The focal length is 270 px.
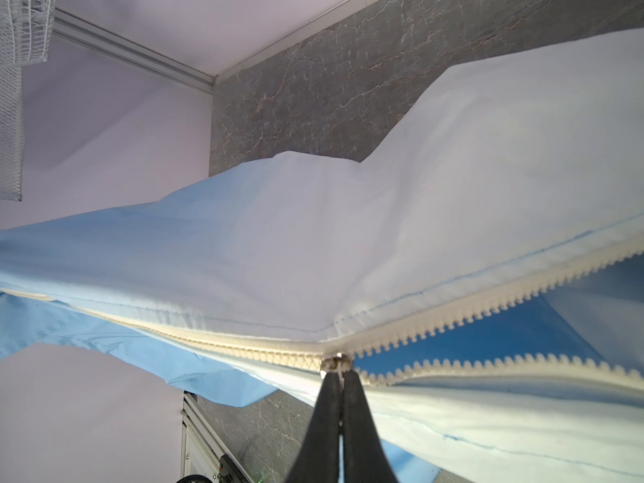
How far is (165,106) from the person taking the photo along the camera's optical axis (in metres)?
0.606

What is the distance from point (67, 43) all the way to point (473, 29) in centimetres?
65.5

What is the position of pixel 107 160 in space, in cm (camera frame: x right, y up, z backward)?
(-42.2, 15.1, -55.9)

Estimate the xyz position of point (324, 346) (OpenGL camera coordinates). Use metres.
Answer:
(0.001, -0.039, -0.109)

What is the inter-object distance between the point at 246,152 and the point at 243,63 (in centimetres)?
16.5

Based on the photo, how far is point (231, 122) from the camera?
0.551 m

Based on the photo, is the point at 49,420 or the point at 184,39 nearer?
the point at 184,39

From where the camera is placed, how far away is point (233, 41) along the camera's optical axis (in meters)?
0.487

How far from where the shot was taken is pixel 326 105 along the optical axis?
368 millimetres

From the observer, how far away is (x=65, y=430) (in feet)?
1.900

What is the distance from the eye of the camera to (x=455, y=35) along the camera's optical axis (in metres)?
0.248

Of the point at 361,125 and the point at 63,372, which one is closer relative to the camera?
the point at 361,125

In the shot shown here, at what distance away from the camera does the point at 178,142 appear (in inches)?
25.05

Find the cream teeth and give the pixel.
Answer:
[472,318]

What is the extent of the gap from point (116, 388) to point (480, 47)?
844mm

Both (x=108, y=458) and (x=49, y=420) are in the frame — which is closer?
(x=49, y=420)

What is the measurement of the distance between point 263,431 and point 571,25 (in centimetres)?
61.7

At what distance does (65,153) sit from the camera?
517 millimetres
